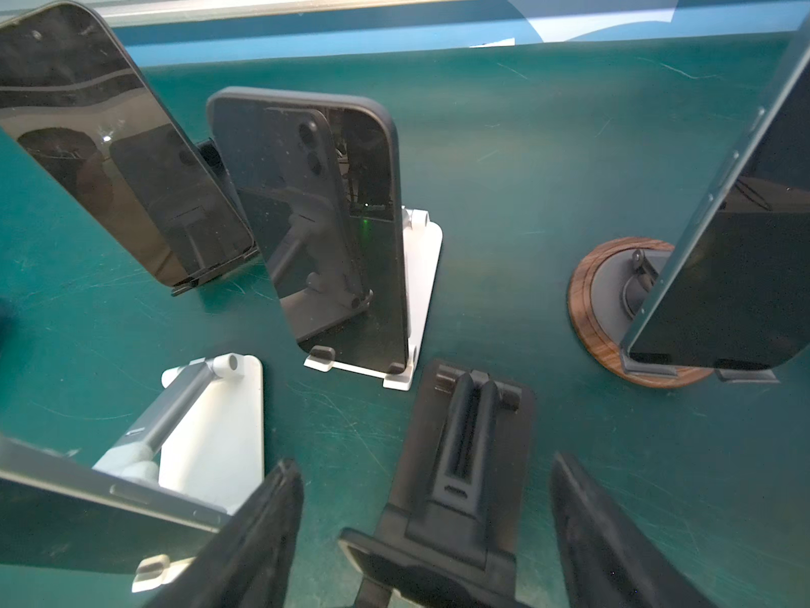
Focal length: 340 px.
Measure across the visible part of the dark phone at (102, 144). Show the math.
Actual span ≈ 7.1 cm
Edge pixels: (61, 185), (154, 95)
Span in pixels = √((154 - 61)² + (185 - 95)²) = 129 px
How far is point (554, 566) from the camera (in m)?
0.178
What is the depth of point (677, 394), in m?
0.201
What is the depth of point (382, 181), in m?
0.122
